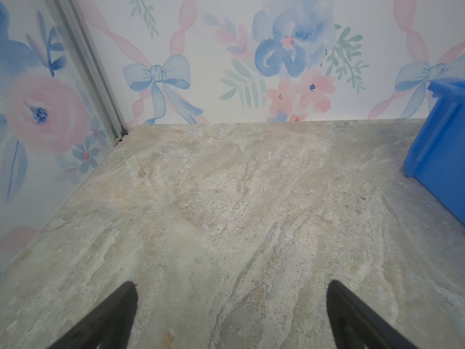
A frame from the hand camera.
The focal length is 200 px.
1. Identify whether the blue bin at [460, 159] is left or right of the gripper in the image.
right
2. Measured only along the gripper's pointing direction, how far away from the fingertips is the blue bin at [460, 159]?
134 millimeters
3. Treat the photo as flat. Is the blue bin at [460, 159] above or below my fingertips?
above
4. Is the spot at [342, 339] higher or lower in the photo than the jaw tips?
lower
